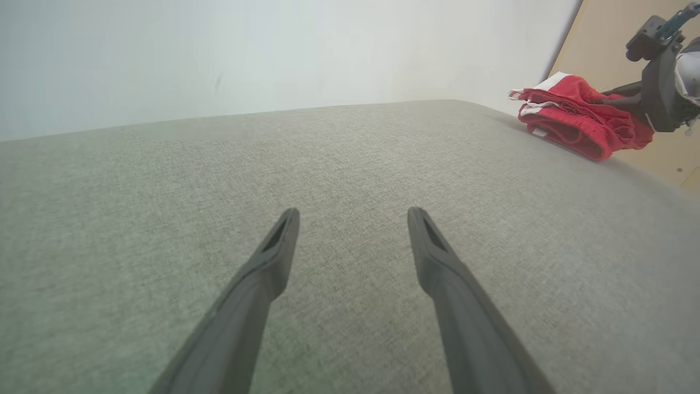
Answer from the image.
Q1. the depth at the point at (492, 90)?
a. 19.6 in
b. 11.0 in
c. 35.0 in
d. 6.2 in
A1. c

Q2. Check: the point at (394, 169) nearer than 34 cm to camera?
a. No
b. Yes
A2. b

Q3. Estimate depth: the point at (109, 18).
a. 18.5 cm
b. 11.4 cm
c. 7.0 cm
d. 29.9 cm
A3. d

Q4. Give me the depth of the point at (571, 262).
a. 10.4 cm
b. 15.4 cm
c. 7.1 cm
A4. b

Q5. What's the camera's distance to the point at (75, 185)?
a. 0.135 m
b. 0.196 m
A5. a

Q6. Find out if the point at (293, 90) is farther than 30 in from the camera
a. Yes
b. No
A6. b

